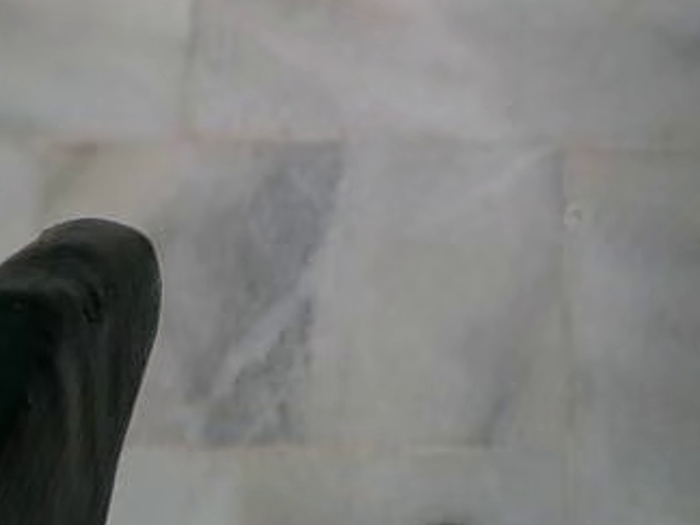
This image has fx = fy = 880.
What depth would a depth sensor at the camera report for pixel (450, 348)? Its depth is about 68.4 centimetres.
Work out how far pixel (487, 59) is from pixel (392, 279). It comes to 20.2 centimetres.
Taking depth into account, what's the distance between pixel (472, 111) and pixel (450, 348)? I get 19.5 centimetres.
Give the depth of pixel (249, 113) relative to the camera. About 72.4 centimetres from the camera.
How far does the camera sit from pixel (472, 111)? I'd say 71.3 centimetres.
